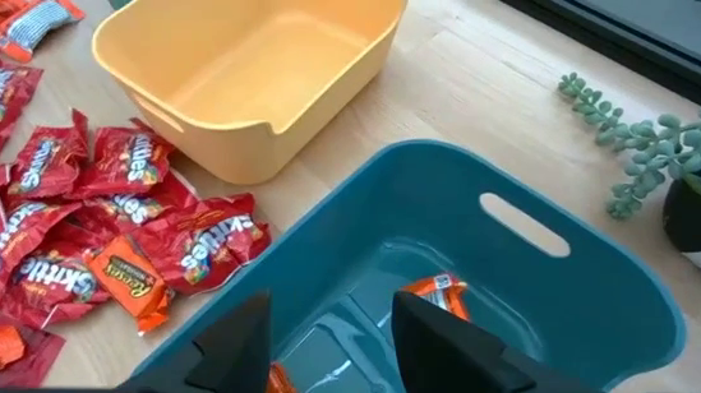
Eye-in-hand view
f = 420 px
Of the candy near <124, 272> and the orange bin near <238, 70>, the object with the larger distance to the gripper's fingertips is the orange bin.
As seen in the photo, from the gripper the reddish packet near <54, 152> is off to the left.
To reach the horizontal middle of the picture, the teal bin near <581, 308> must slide left.
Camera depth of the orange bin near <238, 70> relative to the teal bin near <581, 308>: farther.
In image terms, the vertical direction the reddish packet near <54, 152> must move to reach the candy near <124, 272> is down.
